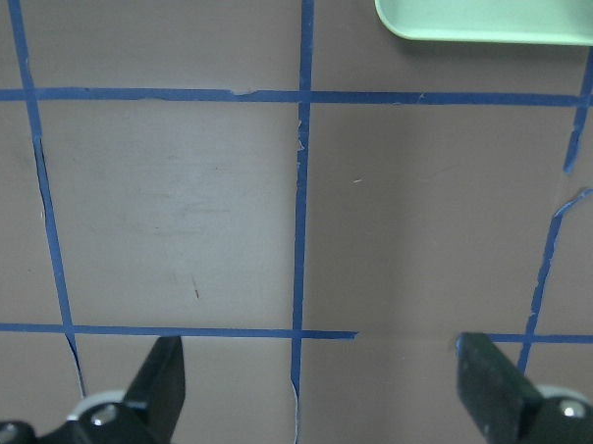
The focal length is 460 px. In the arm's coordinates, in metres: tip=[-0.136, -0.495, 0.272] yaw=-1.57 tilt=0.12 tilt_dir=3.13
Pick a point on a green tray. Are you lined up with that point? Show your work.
Green tray: pixel (535, 22)
Spot straight below the gripper: (306, 178)
Gap right in the picture ≈ 0.186 m
Gap up in the picture ≈ 0.128 m
Picture right, in the arm's axes = (cos(yaw), sin(yaw)) = (cos(-1.57), sin(-1.57)) = (0.001, -1.000)
Picture up, in the arm's axes = (-sin(yaw), cos(yaw)) = (1.000, 0.001)
Move = gap right · picture right + gap up · picture up = 0.186 · (0.001, -1.000) + 0.128 · (1.000, 0.001) = (0.128, -0.186) m
Target = tip + move = (-0.136, -0.495) + (0.128, -0.186) = (-0.008, -0.681) m
Length of the move = √(0.128² + (-0.186)²) = 0.226 m
Lined up (within 0.02 m)? 0.226 ≥ 0.02, so no
